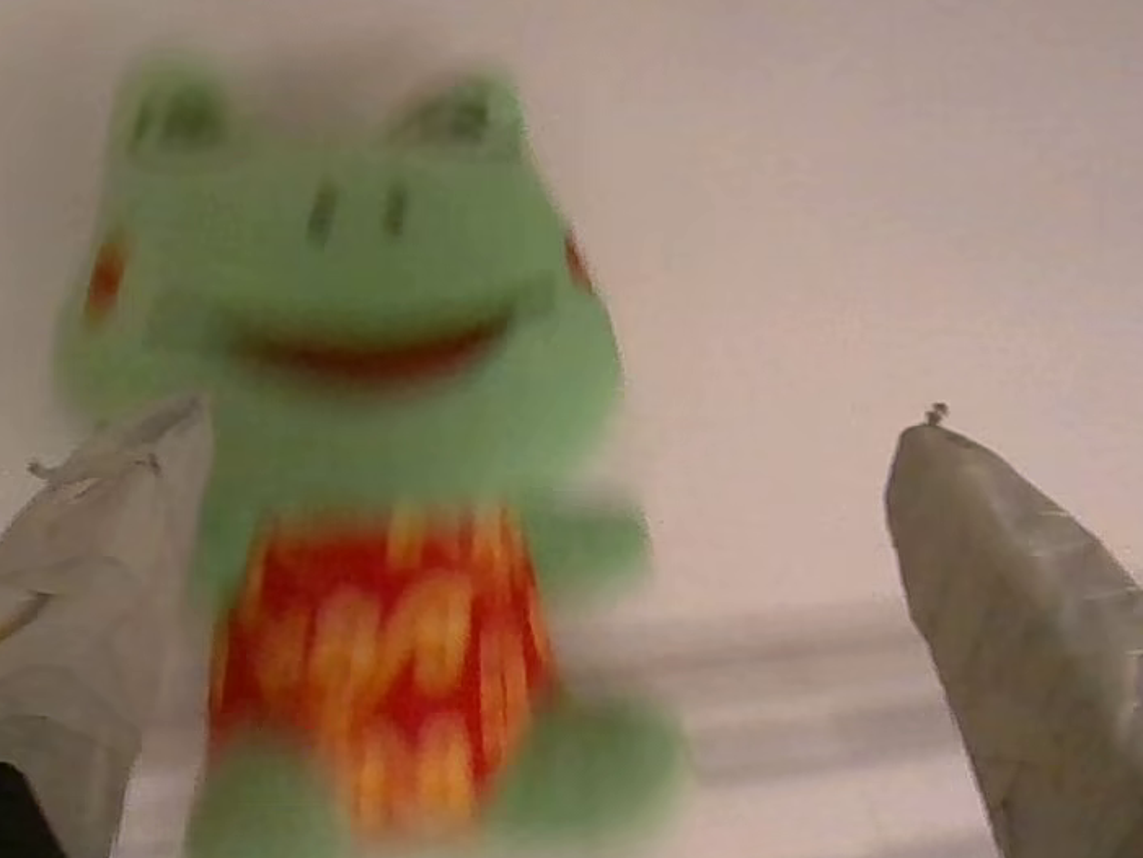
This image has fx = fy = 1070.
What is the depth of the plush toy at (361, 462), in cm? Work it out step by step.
True size ≈ 15.0 cm
Endpoints: (286, 138), (449, 839)
Size in the image = √((449 − 286)² + (839 − 138)²) = 720 px
Distance from the camera = focal length × true size / size in the image = 1070 × 15.0 / 720 = 22.3 cm
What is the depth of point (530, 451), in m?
0.229
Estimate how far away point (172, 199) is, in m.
0.223
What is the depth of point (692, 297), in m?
0.319
